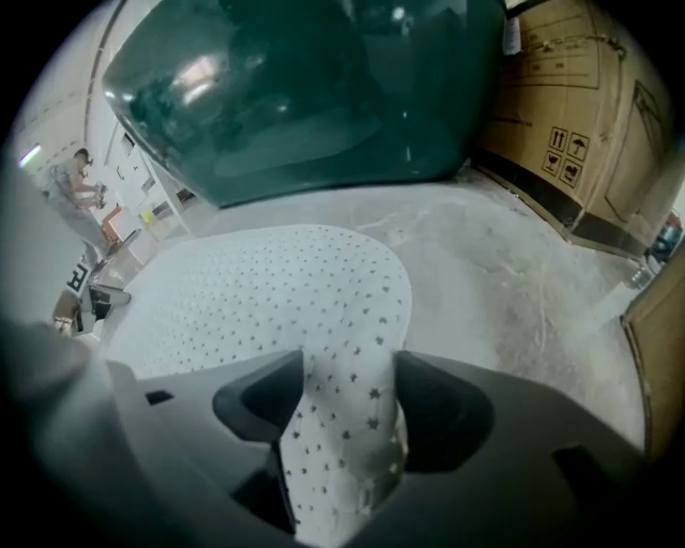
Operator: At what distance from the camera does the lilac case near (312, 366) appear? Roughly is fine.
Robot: Lilac case not found.
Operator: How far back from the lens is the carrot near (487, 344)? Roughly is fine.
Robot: Carrot not found.
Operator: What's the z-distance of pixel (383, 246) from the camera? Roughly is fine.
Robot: 18 cm.
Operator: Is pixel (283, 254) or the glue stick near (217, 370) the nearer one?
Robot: Not in view.
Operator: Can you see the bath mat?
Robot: Yes.
